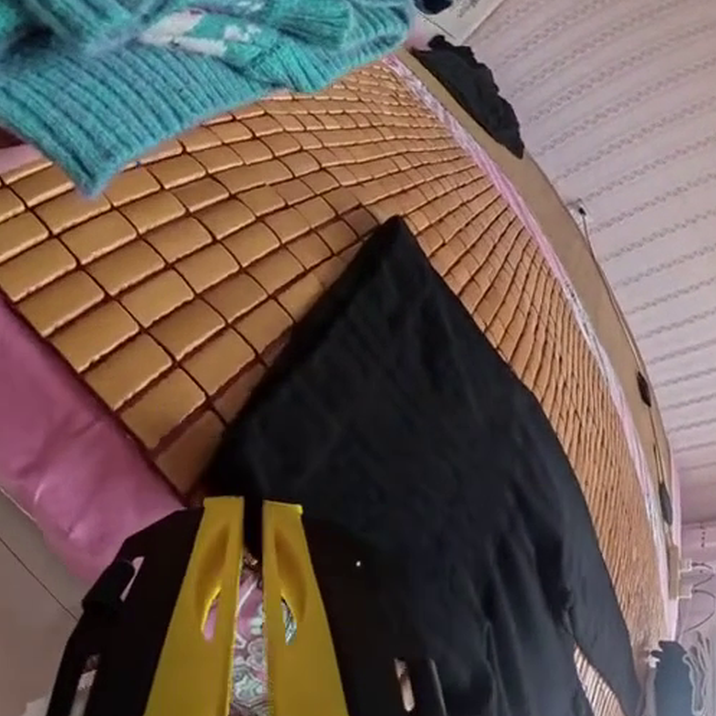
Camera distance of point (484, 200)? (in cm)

77.1 cm

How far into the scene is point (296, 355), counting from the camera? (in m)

0.260 m

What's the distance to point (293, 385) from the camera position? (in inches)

9.4 in

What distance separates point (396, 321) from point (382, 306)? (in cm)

1.7 cm

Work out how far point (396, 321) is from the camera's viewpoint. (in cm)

34.0 cm

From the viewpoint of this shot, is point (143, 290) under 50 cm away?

Yes

